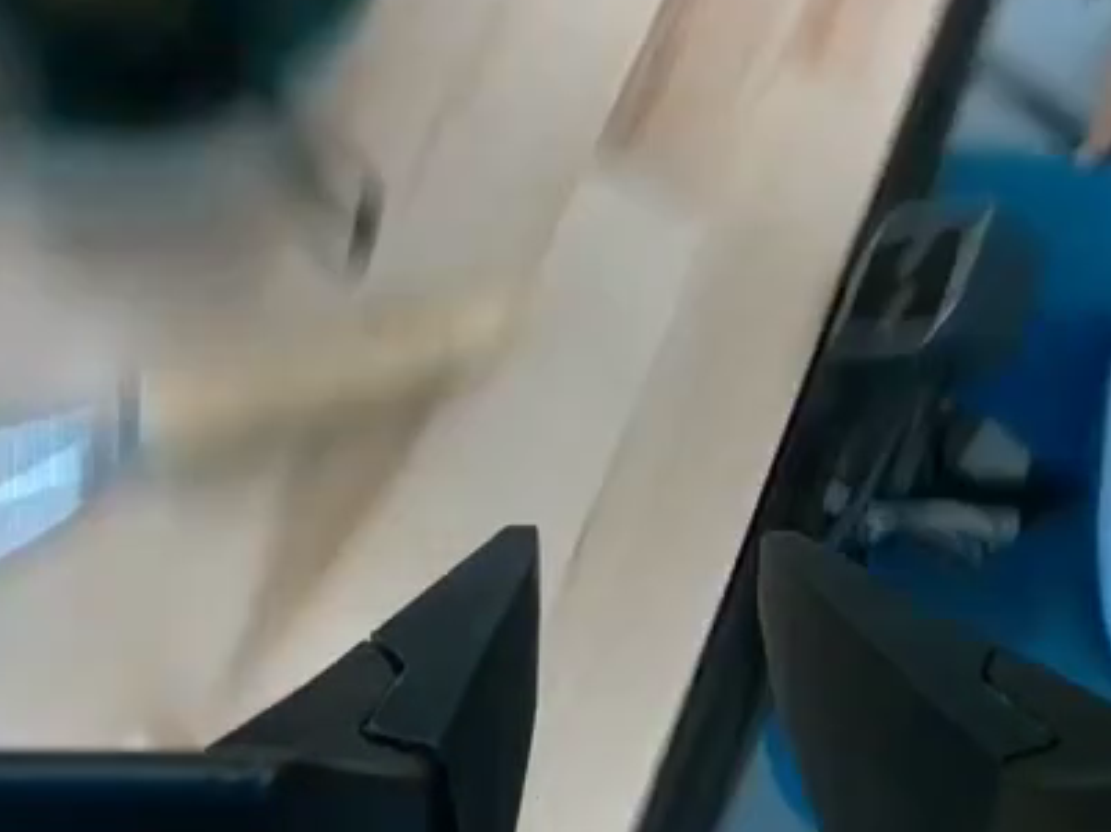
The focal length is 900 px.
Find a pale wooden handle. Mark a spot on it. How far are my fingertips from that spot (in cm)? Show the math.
Where the fingertips would meet: pixel (647, 573), depth ≈ 11.0 cm
Pale wooden handle: pixel (327, 377), depth ≈ 23.9 cm
Ahead = object depth − fingertip depth = 23.9 − 11.0 = 12.9 cm
Right of the fingertips ≈ -7.3 cm
Down from the fingertips ≈ -3.0 cm
Distance = √(ahead² + right² + down²) = √(12.9² + (-7.3)² + (-3.0)²) = 15.1 cm
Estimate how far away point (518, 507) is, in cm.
25.6
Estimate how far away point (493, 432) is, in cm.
25.5
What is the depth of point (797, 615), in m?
0.088
